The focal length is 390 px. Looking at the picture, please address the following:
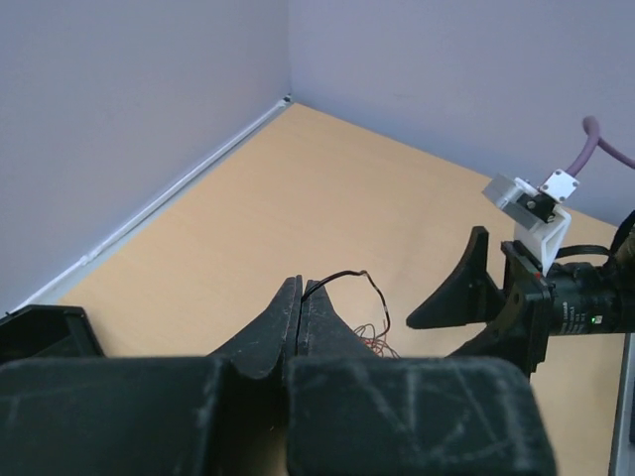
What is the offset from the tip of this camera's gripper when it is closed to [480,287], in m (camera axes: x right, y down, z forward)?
(0.163, 0.026, 0.230)

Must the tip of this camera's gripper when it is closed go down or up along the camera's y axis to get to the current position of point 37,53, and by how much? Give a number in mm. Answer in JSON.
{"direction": "up", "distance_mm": 223}

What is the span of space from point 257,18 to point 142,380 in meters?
0.78

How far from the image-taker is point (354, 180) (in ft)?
2.35

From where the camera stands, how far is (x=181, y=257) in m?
0.59

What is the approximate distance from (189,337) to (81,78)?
0.35 meters

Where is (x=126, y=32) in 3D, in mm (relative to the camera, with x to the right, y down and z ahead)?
(-248, -270, 491)

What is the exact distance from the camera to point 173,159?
66.3 centimetres

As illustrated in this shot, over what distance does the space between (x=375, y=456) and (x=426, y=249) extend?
61.4 centimetres

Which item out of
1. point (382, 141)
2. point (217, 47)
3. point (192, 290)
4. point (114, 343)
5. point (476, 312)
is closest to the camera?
point (476, 312)

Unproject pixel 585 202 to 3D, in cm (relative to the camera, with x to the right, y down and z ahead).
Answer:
(48.3, -7.4, 69.9)

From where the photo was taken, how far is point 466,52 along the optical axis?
2.084 feet

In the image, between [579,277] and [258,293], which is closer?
[579,277]

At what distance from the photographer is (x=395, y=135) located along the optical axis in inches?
32.02

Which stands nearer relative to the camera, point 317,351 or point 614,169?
point 317,351

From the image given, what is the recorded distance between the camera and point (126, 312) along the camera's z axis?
53.3 cm

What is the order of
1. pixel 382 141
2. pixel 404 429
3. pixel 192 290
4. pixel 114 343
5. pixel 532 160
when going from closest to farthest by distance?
pixel 404 429
pixel 114 343
pixel 192 290
pixel 532 160
pixel 382 141

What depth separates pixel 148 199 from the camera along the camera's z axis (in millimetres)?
656

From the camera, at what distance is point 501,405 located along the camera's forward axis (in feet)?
0.10

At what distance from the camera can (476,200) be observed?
27.38 inches

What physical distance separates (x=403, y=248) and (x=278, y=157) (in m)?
0.30

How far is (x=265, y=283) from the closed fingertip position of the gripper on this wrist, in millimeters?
430

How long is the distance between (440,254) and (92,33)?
0.56 meters

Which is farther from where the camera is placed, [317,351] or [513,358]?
[513,358]

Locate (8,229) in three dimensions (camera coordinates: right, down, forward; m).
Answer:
(-0.387, -0.017, 0.476)

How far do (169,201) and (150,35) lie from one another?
260mm

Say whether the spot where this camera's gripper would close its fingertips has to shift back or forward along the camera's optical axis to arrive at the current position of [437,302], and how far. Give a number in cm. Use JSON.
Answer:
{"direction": "forward", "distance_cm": 23.8}
